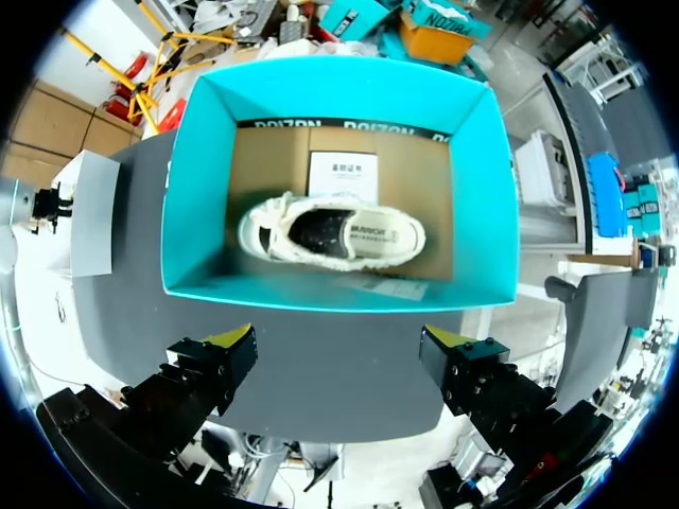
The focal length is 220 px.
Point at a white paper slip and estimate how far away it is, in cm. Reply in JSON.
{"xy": [335, 172], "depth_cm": 34.6}
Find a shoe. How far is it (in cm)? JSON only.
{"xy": [337, 232], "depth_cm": 25.7}
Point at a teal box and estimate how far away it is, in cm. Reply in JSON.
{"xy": [237, 94], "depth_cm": 24.8}
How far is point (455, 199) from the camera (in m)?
0.335
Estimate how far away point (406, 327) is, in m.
0.351
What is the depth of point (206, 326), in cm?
34.9
